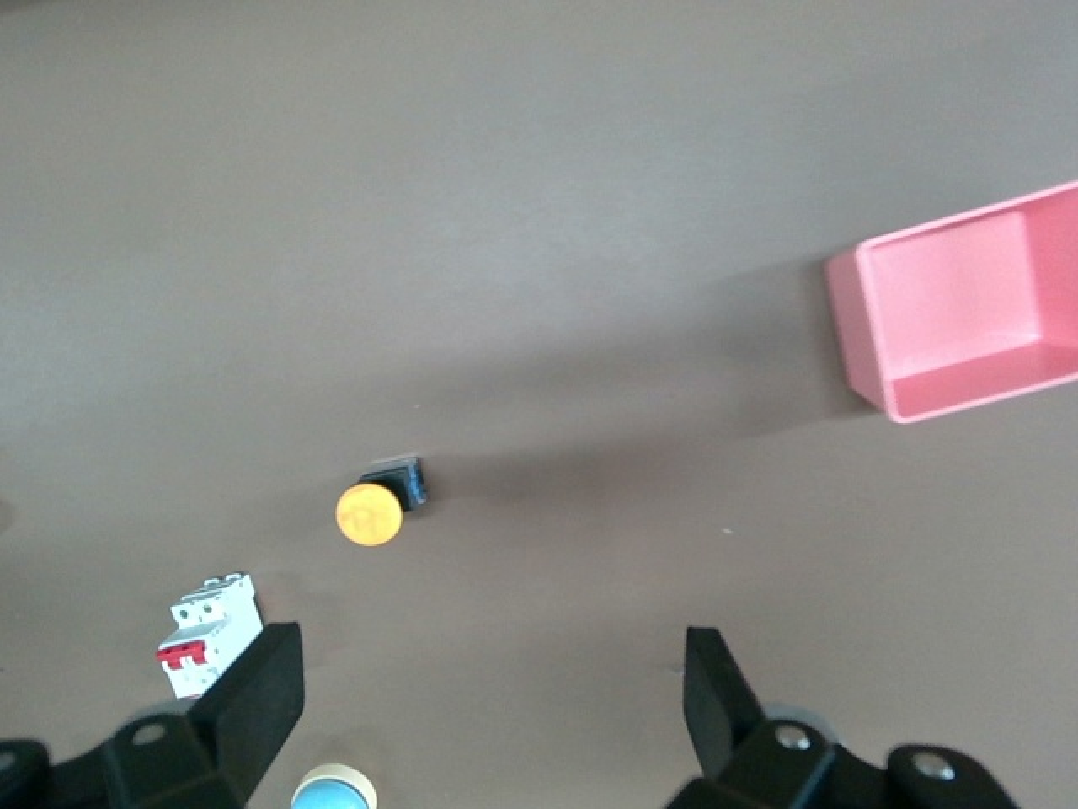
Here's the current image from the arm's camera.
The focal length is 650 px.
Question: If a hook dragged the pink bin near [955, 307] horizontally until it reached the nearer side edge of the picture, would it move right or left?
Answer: right

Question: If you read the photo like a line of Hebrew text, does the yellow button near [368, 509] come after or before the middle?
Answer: after

